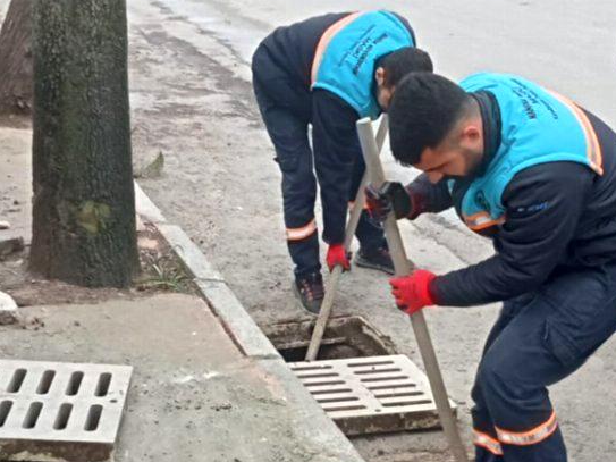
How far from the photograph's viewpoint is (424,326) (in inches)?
154

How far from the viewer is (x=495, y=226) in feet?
11.6

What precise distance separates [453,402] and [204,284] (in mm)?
1219

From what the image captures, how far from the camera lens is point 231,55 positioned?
12.5 metres

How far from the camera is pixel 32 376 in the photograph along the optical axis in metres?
4.20

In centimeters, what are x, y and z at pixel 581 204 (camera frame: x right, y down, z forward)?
(78, -7, 340)

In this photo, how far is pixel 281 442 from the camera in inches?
153

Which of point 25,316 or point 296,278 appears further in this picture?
point 296,278

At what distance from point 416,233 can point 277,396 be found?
115 inches

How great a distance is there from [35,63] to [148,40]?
8525mm

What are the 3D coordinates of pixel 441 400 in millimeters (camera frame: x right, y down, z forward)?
(437, 552, 3902)

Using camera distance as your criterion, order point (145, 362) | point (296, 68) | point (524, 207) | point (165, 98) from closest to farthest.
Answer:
point (524, 207), point (145, 362), point (296, 68), point (165, 98)

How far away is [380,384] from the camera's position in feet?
15.8

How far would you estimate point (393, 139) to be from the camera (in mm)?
3359

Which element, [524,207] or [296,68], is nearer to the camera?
[524,207]

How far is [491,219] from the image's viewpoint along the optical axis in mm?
3506

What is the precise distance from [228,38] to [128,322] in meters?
9.05

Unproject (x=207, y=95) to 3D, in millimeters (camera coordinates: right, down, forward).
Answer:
(-880, -1178, 10529)

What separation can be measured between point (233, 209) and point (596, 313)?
392 cm

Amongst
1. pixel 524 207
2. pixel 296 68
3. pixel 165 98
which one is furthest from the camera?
pixel 165 98

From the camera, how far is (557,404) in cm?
484

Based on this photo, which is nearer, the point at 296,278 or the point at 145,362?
the point at 145,362

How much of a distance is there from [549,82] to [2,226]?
6.06 m
